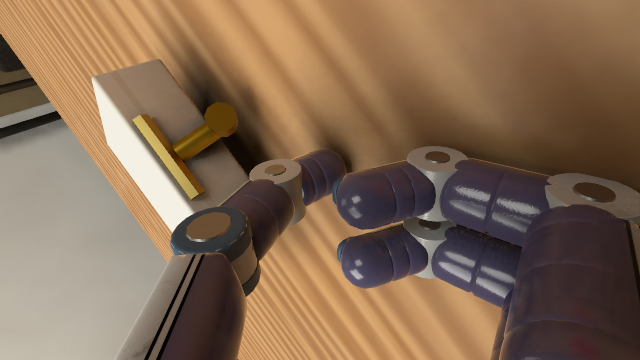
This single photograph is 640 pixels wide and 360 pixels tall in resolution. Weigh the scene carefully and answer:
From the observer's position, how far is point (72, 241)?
1009mm

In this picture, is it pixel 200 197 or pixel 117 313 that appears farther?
pixel 117 313

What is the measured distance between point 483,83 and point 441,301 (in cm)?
9.1

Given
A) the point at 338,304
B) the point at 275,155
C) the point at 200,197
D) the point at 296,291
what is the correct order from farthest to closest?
the point at 296,291 > the point at 338,304 > the point at 275,155 > the point at 200,197

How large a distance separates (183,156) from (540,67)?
0.132m

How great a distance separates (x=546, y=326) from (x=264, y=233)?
6.8cm

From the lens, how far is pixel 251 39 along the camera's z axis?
13.1cm

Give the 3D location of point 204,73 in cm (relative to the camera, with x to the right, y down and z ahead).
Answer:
(-6.2, -5.8, 17.1)

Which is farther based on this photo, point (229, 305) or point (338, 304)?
point (338, 304)

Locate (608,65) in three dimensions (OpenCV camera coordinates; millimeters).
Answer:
(57, -22, 62)

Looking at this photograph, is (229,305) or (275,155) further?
(275,155)

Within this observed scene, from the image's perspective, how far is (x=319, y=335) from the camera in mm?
251

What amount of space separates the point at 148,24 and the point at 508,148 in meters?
0.202

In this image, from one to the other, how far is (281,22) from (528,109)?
0.085 meters

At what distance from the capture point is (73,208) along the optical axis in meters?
1.043

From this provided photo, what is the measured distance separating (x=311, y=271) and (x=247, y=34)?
0.141 metres

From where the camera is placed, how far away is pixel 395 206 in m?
0.081

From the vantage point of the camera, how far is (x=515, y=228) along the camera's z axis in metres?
0.073

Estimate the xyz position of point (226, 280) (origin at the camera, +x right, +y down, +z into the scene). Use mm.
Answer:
(-21, 23, 71)

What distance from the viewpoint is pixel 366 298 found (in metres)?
0.171

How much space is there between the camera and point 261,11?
119 millimetres

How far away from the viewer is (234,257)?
80 millimetres

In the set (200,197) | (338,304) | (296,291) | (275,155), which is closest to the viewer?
(200,197)
